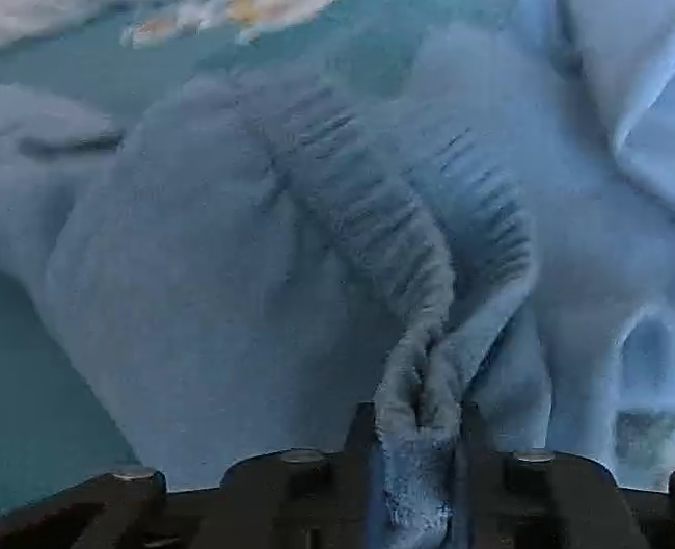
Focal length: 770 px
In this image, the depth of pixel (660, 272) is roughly 20.1 centimeters.
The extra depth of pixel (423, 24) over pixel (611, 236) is 15.7 centimeters.
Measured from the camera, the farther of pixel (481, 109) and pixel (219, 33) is pixel (219, 33).
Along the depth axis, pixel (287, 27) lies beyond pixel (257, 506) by 34.1 centimeters.
